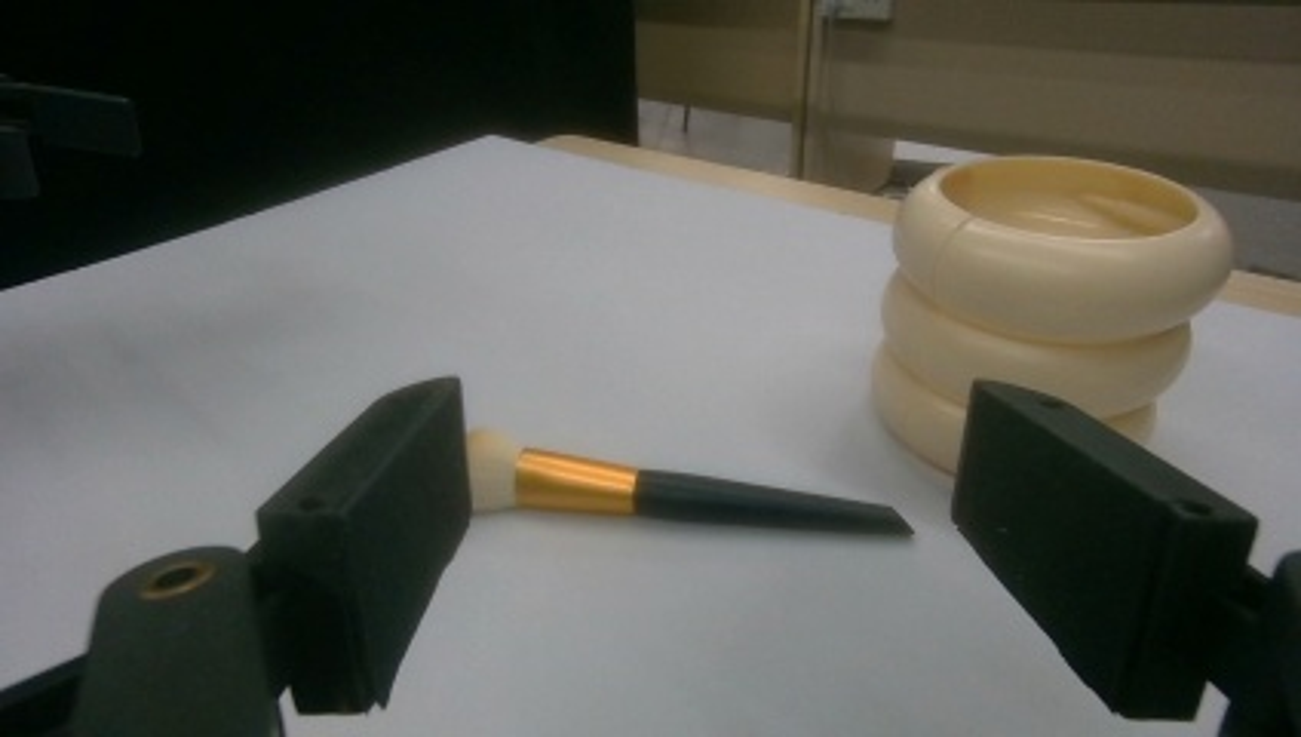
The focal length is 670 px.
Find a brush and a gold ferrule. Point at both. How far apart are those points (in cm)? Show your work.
Brush: pixel (523, 477), depth ≈ 25.0 cm
Gold ferrule: pixel (563, 483), depth ≈ 24.8 cm
Gap in the image plane ≈ 1.5 cm
Depth gap = 25.0 − 24.8 = 0.2 cm
Straight-line distance = √(gap in the image plane² + depth gap²) = √(1.5² + 0.2²) = 1.5 cm
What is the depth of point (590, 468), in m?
0.250
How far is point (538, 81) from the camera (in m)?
1.245
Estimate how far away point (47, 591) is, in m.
0.238
